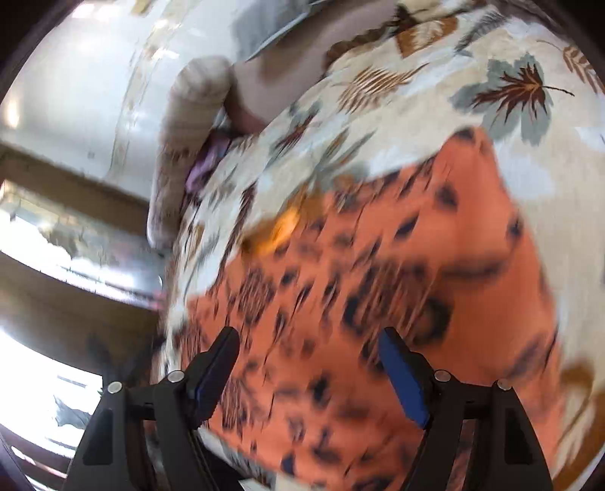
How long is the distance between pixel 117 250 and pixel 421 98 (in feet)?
4.377

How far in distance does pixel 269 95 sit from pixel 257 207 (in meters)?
0.315

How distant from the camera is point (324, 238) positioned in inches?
7.92

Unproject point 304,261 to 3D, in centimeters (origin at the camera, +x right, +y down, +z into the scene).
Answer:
(-0.2, -0.4, 20.9)

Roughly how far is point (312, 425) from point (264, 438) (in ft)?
0.202

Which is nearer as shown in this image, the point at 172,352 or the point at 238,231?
the point at 238,231

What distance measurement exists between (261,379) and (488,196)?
0.739 ft

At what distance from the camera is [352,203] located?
19.4 cm

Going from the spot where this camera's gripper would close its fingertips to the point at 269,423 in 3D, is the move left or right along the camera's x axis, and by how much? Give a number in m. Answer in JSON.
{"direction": "left", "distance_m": 0.033}

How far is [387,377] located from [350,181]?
199 mm

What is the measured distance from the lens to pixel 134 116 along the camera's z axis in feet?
2.145

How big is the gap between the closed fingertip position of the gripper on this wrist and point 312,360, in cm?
4.8

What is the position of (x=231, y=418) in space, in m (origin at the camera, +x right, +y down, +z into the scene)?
(-0.084, 0.170, 0.209)

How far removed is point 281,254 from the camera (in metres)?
0.240

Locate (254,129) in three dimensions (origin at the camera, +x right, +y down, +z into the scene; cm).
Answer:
(-14.1, -36.6, 53.5)

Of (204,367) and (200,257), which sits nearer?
(204,367)

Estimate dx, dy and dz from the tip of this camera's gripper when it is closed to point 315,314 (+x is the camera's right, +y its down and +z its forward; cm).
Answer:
(0.6, 0.2, 5.1)

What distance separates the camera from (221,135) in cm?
56.5

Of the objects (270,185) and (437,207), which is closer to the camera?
(437,207)

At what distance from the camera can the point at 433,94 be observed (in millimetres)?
177

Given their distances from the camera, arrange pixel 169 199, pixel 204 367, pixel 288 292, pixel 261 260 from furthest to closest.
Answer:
pixel 169 199 → pixel 261 260 → pixel 288 292 → pixel 204 367

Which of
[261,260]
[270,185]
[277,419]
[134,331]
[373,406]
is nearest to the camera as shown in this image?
[373,406]

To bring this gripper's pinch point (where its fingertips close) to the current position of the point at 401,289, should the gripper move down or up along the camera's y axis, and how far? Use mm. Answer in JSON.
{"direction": "up", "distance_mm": 22}

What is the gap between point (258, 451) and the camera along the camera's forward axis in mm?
159

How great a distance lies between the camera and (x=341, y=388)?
137 mm

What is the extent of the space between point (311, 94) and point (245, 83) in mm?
192

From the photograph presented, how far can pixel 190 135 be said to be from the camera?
45.6 centimetres
